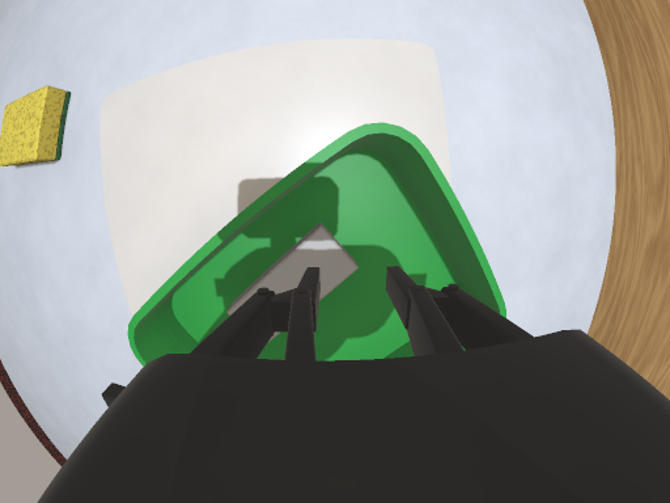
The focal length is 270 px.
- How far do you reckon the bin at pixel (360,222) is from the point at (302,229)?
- roughly 3.8 cm
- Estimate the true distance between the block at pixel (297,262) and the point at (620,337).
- Around 54.6 cm.
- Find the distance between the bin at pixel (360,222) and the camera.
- 17.3 cm, roughly.
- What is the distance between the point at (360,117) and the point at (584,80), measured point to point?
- About 27.5 cm apart.
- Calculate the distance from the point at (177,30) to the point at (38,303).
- It's about 32.5 cm.
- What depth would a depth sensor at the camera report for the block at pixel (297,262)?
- The block at pixel (297,262) sits about 15.5 cm away.
